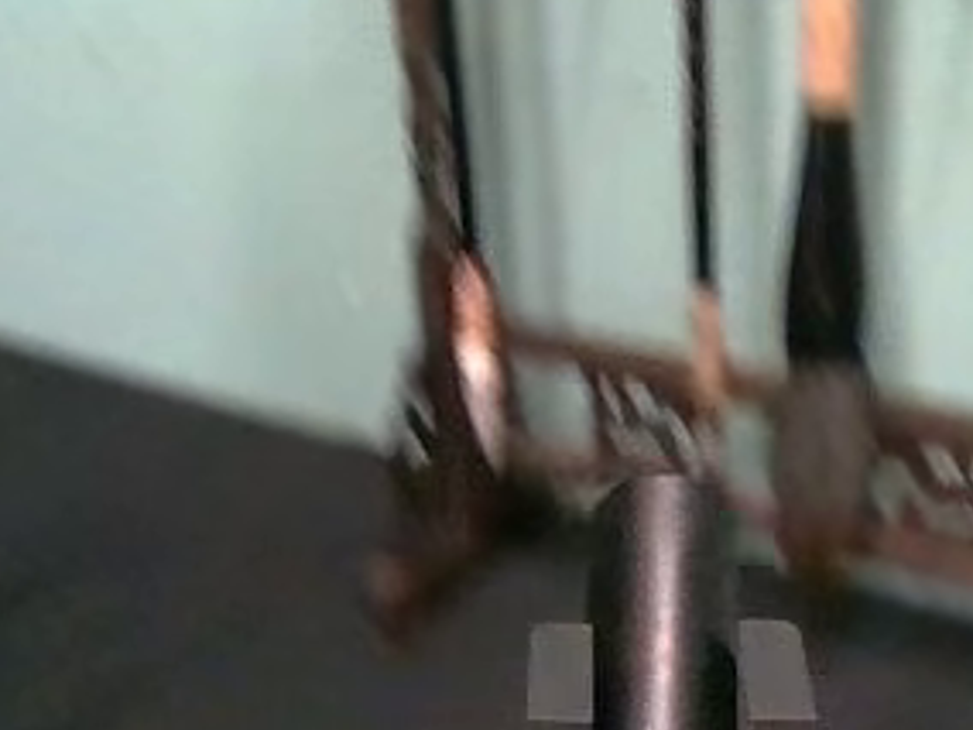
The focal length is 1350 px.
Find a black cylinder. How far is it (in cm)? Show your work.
Location: (659, 587)
Edge pixels: (595, 657), (735, 655)
Size in pixels = √((735 - 595)² + (657 - 655)²) = 140 px
Real size ≈ 1.6 cm
Depth = focal length × real size / size in pixels = 1350 × 1.6 / 140 = 15.4 cm
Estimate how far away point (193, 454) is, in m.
0.599
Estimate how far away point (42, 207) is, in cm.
68.9
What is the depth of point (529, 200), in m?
0.508
